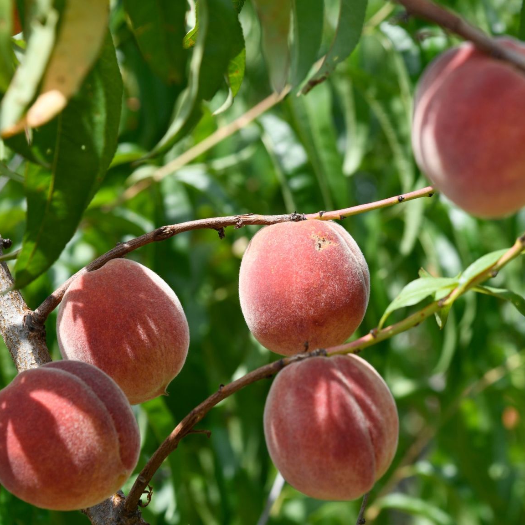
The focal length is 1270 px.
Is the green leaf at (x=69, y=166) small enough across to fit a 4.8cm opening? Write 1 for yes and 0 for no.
1
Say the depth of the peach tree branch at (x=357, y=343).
59.5cm
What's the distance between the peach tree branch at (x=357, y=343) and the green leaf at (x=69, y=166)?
15.5cm
